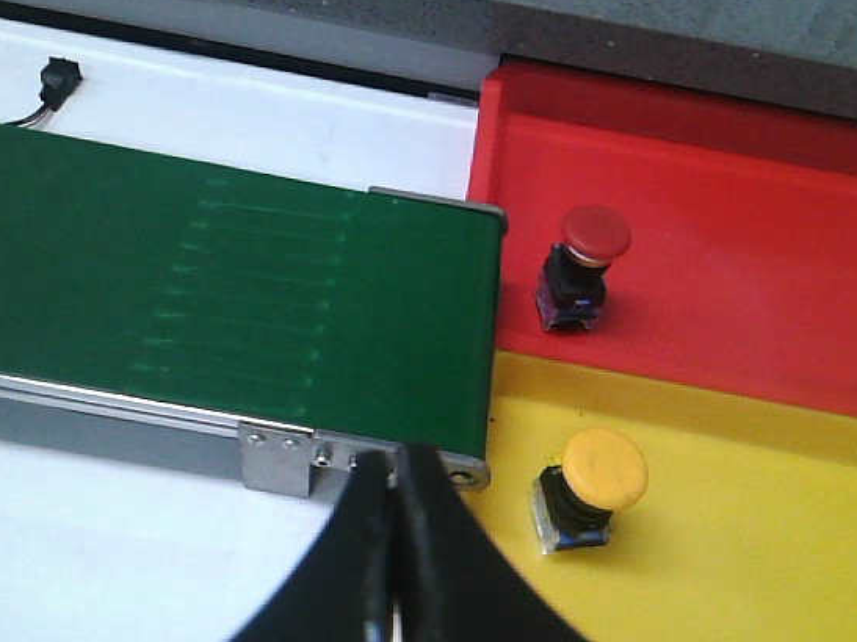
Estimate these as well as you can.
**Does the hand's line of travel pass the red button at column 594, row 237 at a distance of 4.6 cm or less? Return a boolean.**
false

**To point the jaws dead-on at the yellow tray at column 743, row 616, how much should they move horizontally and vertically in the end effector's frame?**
right by 16.5 cm, then down by 20.6 cm

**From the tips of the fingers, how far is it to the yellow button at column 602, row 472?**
around 24.0 cm

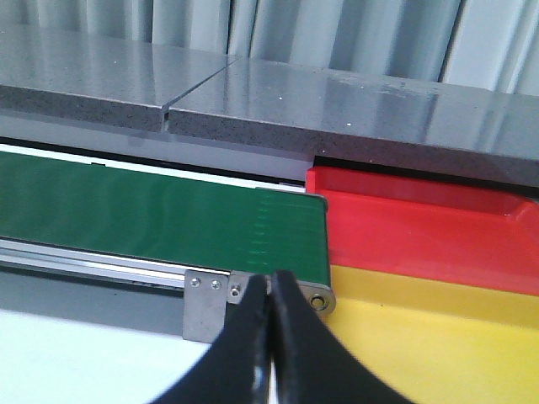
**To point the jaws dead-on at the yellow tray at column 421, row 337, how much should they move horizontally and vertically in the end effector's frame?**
right by 13.1 cm, then down by 17.6 cm

